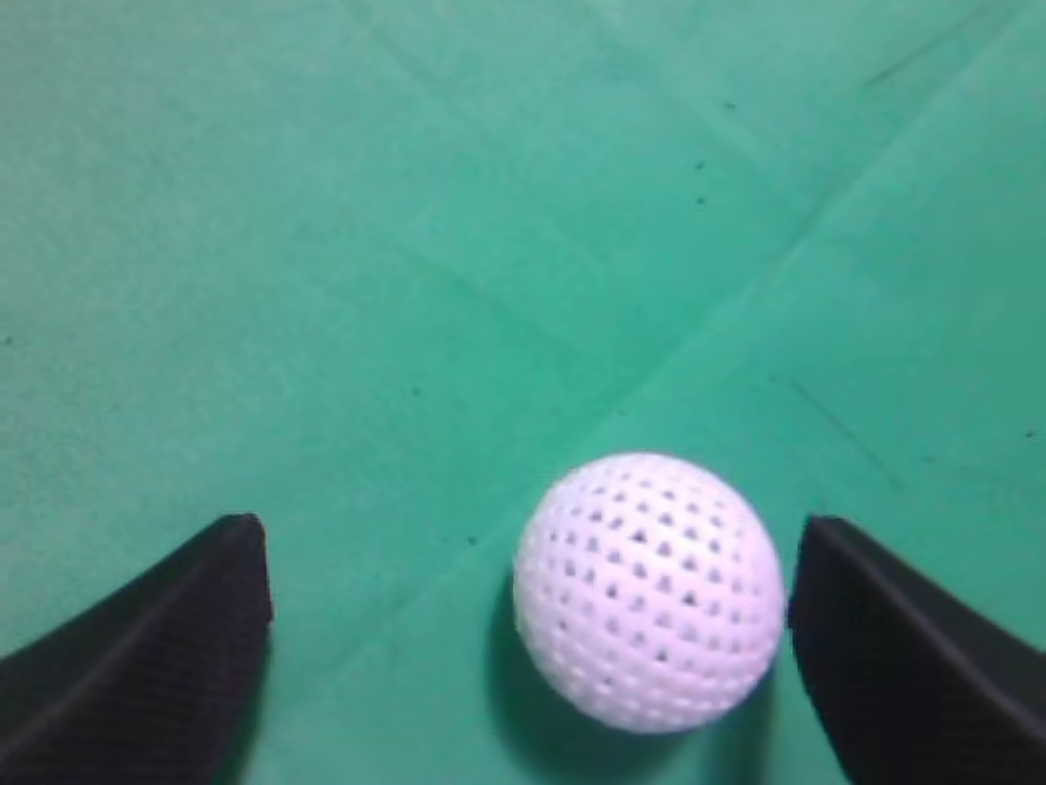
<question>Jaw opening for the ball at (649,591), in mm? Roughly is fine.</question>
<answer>39</answer>
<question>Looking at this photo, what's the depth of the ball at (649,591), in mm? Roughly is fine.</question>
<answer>108</answer>
